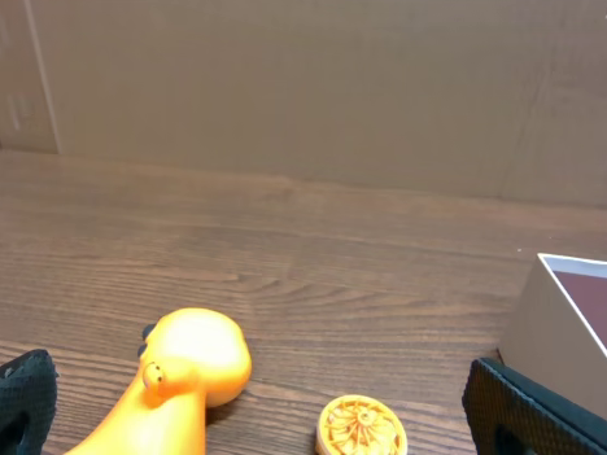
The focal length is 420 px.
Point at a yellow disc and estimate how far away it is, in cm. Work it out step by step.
Location: (358, 424)
Edge pixels: (318, 425), (401, 425)
Size in pixels = 401 - 318 = 83 px
Real size ~ 5.0 cm
Distance = focal length * real size / size in pixels = 420 * 5.0 / 83 = 25.3 cm
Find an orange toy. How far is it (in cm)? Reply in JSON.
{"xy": [193, 368], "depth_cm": 23.3}
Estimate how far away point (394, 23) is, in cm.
50.0
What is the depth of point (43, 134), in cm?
65.3
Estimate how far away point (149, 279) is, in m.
0.400
